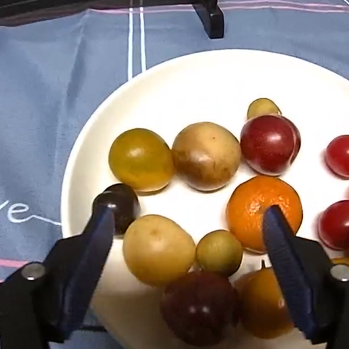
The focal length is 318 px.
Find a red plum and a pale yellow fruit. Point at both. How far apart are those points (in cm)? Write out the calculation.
Red plum: pixel (269, 142), depth ~ 19.5 cm
Pale yellow fruit: pixel (157, 249), depth ~ 14.9 cm
Offset in the image plane ~ 8.4 cm
Depth offset = 19.5 - 14.9 = 4.6 cm
Straight-line distance = sqrt(offset in the image plane**2 + depth offset**2) = sqrt(8.4**2 + 4.6**2) = 9.6 cm
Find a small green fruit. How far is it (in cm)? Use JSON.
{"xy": [218, 252], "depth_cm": 15.6}
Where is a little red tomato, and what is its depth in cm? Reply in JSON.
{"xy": [344, 154], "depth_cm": 20.5}
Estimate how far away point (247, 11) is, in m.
0.376
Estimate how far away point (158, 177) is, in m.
0.190
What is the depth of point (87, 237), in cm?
9.3
